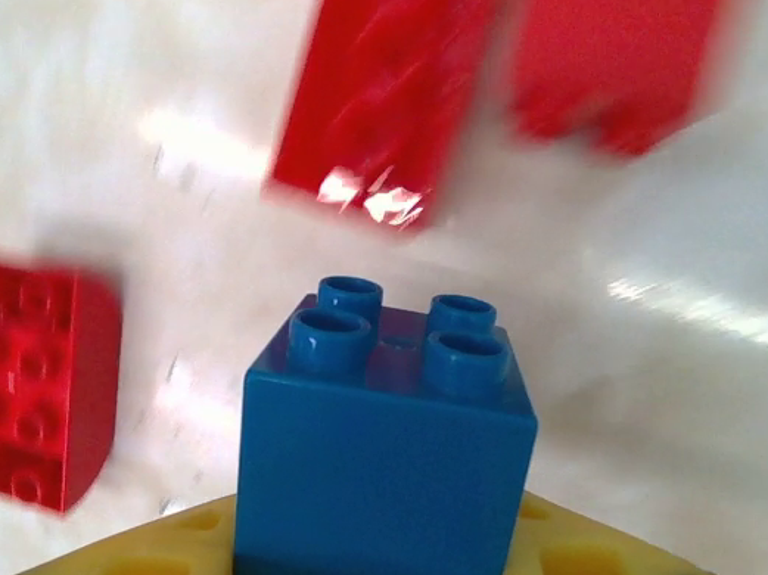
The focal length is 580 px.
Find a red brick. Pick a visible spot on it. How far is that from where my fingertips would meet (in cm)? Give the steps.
Where the fingertips would meet: at (346, 521), depth ≈ 9.3 cm
Red brick: at (40, 385), depth ≈ 14.3 cm
Ahead = object depth − fingertip depth = 14.3 − 9.3 = 5.0 cm
Right of the fingertips ≈ -7.5 cm
Down from the fingertips ≈ -1.5 cm
Straight-line distance = √(ahead² + right² + down²) = √(5.0² + (-7.5)² + (-1.5)²) = 9.1 cm
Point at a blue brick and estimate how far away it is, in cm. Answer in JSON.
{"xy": [379, 474], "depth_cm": 6.2}
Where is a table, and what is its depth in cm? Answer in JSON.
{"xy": [696, 429], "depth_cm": 12.3}
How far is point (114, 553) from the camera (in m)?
0.07
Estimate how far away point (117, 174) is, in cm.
15.2
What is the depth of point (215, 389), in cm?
15.2
